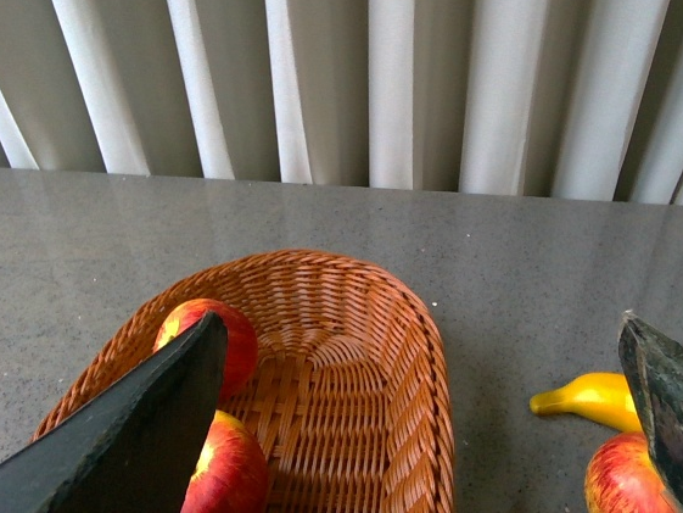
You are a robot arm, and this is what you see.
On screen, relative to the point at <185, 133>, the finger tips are lower.
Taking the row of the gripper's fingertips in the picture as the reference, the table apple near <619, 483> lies below it.
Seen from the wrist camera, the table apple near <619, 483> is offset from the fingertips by 13 cm to the right.
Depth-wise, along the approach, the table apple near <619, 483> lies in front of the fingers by 9 cm.
